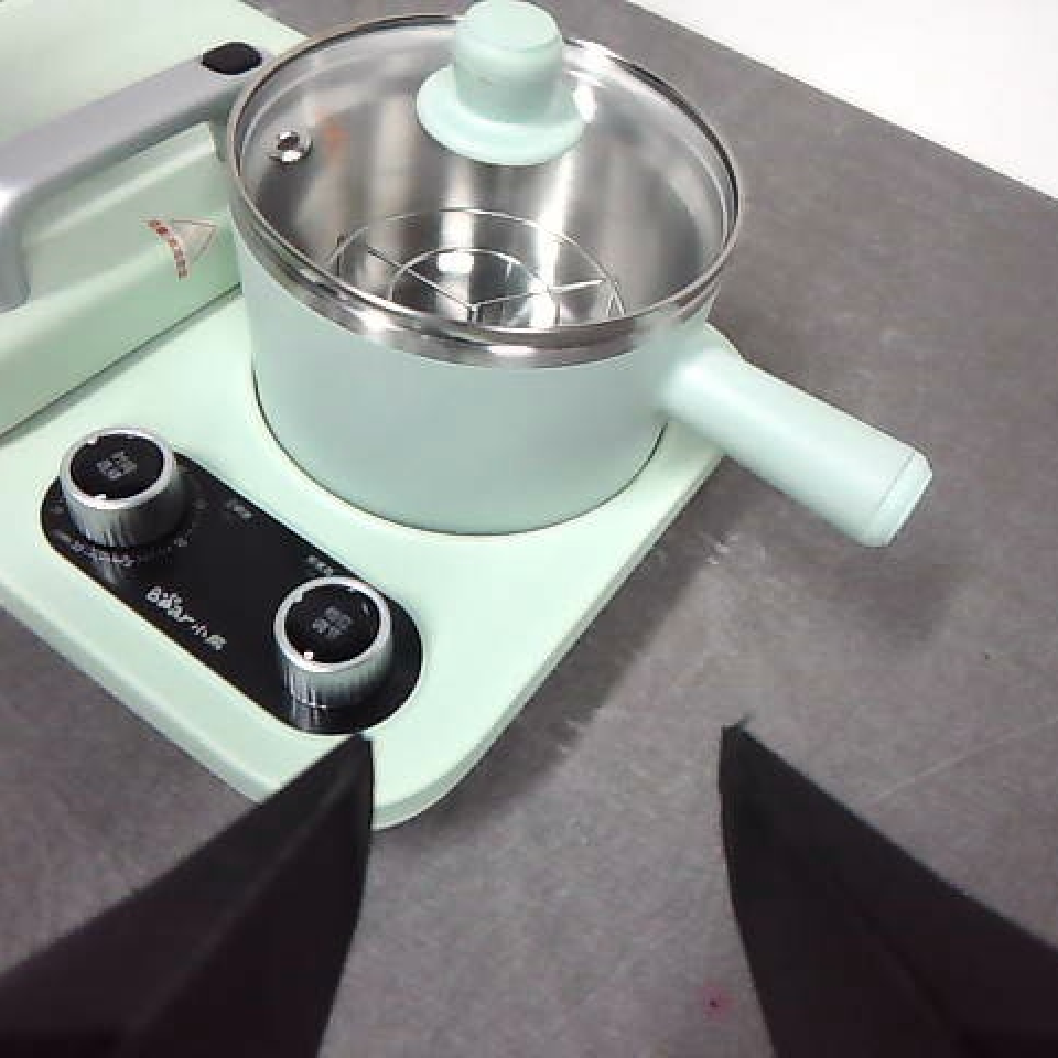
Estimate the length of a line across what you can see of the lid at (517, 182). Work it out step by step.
Actual size ≈ 15.4 cm
Endpoints: (236, 182), (737, 182)
Size in pixels = 737 - 236 = 501 px
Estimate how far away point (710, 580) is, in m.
0.402
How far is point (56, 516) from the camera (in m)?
0.306
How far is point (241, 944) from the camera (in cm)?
8.1
